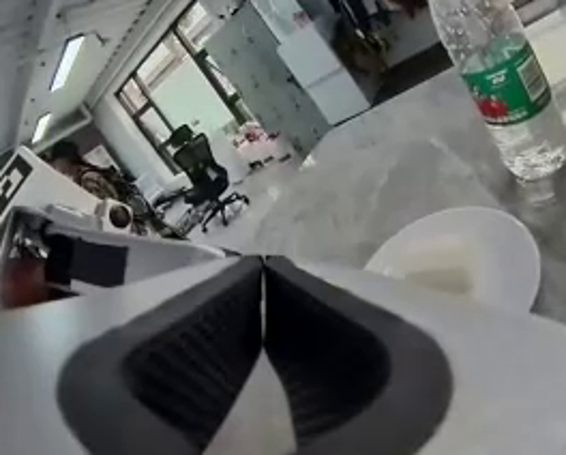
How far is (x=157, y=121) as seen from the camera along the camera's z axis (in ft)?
14.943

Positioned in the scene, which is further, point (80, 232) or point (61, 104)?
point (61, 104)

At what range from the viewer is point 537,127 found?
22.2 cm

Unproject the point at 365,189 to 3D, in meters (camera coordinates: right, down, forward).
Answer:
(0.115, -0.048, 0.451)

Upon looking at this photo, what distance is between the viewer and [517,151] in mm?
246

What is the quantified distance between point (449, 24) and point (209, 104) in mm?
4610

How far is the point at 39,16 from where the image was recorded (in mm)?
2091

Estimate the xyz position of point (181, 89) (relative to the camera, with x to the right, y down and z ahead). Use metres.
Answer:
(-1.538, -1.983, 4.360)

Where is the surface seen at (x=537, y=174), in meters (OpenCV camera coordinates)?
(0.225, -0.029, 0.251)

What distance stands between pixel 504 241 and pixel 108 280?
26.7 cm

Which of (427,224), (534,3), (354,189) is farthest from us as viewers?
(534,3)

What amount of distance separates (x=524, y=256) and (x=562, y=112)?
190mm

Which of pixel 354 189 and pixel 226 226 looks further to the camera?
pixel 226 226

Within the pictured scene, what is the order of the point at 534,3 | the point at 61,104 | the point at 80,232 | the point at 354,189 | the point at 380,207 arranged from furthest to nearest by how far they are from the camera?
the point at 61,104
the point at 534,3
the point at 354,189
the point at 380,207
the point at 80,232

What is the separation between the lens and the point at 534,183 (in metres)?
0.257

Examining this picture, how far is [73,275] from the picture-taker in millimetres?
151

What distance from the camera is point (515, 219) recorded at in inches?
9.43

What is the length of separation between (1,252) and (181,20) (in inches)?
181.84

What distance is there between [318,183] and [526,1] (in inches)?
118.58

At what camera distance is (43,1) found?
1.931 metres

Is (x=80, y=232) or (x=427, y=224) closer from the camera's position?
(x=80, y=232)

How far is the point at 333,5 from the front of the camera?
260.5 cm

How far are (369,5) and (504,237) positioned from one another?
2.944 m
